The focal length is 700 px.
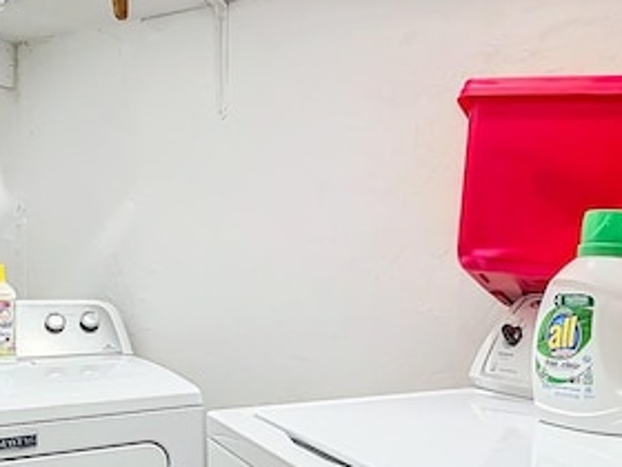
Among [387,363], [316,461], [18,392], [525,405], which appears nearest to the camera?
[316,461]

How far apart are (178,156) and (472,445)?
1411mm

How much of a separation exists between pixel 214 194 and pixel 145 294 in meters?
0.37

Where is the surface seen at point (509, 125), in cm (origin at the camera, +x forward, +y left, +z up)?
(113, -32, 17)

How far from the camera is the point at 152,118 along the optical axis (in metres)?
2.07

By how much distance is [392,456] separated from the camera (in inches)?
29.2

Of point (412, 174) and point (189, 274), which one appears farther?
point (189, 274)

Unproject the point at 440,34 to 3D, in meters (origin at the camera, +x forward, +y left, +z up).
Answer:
(1.64, -0.30, 0.45)

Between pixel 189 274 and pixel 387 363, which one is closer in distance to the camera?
pixel 387 363

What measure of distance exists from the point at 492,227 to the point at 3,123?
5.86ft

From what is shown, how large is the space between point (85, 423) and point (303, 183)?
0.80 metres

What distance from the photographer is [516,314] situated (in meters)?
1.21

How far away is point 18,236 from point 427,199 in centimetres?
139

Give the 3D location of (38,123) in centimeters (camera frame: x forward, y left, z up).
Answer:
(230, 85, 34)

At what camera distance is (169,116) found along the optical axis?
6.70ft

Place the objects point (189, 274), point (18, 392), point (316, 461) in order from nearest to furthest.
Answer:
point (316, 461) < point (18, 392) < point (189, 274)

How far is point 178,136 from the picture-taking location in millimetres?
2017

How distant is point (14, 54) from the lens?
7.78 ft

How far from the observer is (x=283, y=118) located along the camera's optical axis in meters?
1.85

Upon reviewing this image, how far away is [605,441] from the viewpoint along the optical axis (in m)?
0.79

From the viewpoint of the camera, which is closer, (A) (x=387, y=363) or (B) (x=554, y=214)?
(B) (x=554, y=214)

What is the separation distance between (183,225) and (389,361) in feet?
2.37

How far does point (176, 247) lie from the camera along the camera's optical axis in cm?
199
